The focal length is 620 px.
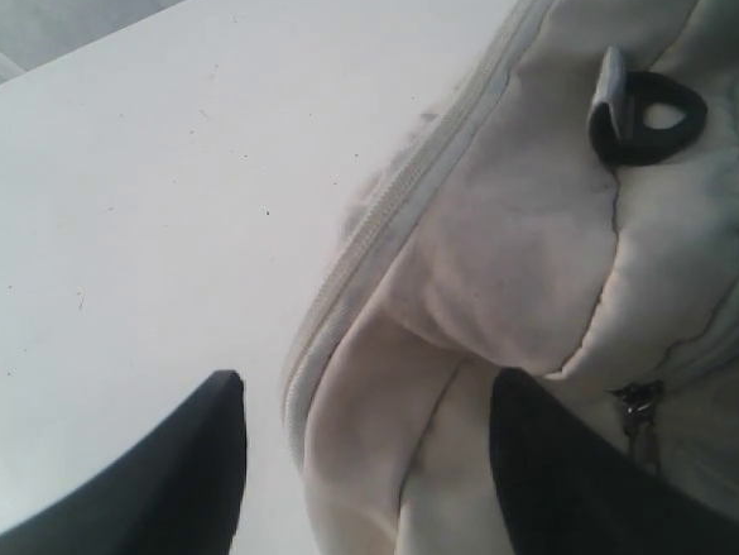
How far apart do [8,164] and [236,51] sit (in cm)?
24.0

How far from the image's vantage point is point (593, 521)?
75mm

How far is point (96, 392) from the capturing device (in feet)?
1.32

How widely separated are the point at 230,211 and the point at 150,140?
0.12 m

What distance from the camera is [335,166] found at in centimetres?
41.5

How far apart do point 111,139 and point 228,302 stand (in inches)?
8.77

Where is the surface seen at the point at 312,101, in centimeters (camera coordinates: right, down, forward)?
(-4.2, -12.9, 45.1)

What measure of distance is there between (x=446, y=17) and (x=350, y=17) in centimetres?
8.1

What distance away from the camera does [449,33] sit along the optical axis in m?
0.43

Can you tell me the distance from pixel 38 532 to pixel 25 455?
1.268 feet

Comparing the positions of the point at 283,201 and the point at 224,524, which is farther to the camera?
the point at 283,201

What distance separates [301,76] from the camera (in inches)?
18.39

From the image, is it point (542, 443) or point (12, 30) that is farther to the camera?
point (12, 30)

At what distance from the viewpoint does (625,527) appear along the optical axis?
0.231ft

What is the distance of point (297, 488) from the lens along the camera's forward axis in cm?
32.6

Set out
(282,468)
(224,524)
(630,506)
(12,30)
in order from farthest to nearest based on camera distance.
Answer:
(12,30)
(282,468)
(224,524)
(630,506)

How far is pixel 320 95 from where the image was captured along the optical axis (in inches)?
17.74

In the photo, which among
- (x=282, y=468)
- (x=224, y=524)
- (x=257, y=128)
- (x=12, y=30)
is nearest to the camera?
(x=224, y=524)

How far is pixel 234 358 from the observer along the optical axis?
0.38 meters

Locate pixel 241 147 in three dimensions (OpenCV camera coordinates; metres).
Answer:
(-0.095, -0.097, 0.457)

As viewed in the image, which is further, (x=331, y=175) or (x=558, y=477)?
(x=331, y=175)

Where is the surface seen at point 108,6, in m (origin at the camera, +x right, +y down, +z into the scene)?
(-0.285, -0.295, 0.666)

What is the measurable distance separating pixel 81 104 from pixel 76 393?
0.29m
